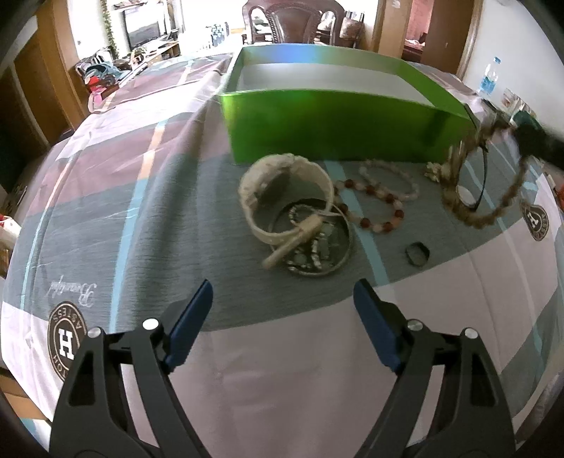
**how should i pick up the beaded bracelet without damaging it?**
gently, without pulling on it

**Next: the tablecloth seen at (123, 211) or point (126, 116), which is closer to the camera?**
The tablecloth seen at (123, 211), I think.

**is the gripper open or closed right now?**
it's open

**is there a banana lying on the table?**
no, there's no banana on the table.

